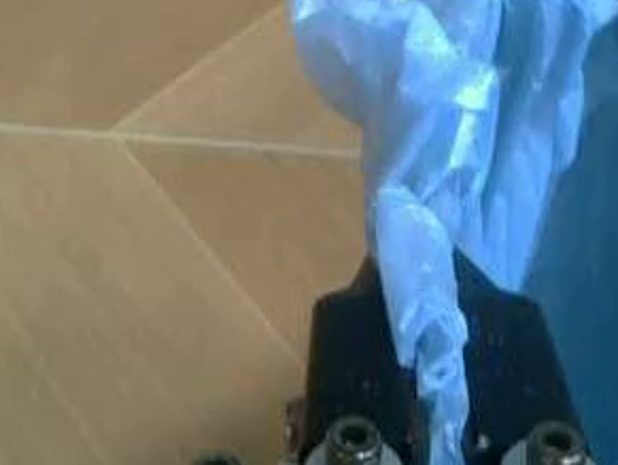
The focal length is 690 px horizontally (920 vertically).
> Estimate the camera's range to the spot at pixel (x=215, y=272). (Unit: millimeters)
377
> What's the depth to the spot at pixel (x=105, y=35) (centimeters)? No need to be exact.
45
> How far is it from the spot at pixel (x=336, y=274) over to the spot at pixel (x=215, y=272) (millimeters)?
66
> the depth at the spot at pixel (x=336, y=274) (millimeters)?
385
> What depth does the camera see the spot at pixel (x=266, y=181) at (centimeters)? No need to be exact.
41
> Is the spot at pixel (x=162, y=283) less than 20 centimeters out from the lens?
Nope
